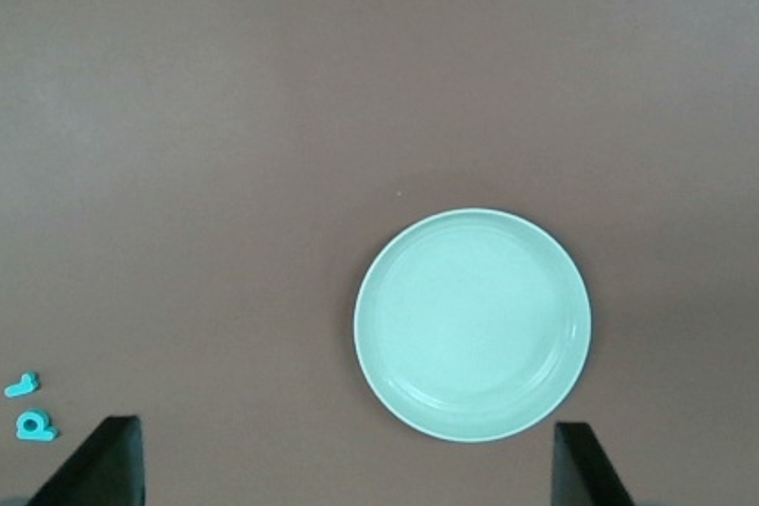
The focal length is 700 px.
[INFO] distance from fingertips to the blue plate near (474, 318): 44.7 centimetres
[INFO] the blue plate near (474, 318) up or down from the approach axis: down
